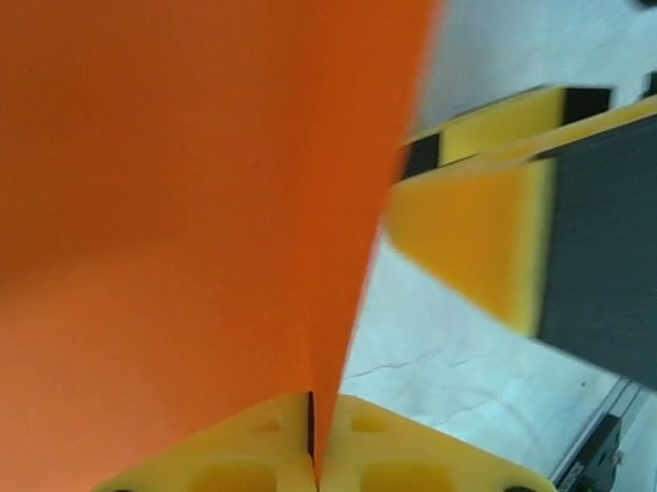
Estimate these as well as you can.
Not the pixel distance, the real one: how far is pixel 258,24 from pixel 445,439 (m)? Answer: approx. 0.110 m
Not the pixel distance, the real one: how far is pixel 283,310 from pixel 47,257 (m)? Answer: approx. 0.073 m
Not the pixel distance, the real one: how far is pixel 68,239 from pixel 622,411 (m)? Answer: approx. 0.530 m
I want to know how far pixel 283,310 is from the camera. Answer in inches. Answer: approx. 6.8 in
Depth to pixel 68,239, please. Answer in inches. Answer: approx. 4.6 in
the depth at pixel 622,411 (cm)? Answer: approx. 52.1 cm
